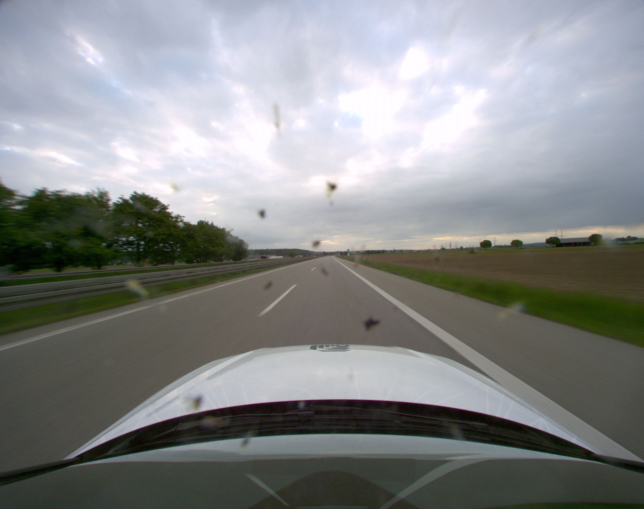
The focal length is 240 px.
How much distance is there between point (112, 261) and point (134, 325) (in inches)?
1445

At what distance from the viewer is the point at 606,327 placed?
4.54 m

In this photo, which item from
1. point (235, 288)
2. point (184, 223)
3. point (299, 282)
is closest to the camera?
point (235, 288)

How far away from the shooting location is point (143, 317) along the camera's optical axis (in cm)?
636

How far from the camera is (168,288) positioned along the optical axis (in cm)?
1107

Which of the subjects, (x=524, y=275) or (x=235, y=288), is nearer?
(x=235, y=288)

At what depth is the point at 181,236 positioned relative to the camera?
42.2m

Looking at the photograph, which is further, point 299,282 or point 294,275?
point 294,275

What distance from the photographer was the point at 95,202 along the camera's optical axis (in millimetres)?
32204

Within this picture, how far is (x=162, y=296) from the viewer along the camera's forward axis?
954 centimetres

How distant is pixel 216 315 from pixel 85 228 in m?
32.5

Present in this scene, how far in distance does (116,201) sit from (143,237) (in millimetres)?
6010

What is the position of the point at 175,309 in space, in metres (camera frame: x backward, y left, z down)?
(-7.21, 4.54, 1.68)

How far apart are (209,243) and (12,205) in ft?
101

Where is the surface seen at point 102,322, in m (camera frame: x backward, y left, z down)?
(-5.81, 5.40, 1.66)

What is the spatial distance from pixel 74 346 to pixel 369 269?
22234 millimetres

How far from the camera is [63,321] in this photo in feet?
19.6

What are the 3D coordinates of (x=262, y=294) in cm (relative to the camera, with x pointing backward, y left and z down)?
(-978, 260, 166)

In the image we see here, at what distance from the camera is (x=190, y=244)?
150 feet

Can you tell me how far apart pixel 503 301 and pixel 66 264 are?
39.2 metres

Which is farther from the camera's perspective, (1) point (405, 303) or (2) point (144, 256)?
(2) point (144, 256)

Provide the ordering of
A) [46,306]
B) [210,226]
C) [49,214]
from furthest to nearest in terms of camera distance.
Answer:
[210,226] > [49,214] > [46,306]

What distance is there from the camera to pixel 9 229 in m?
19.8
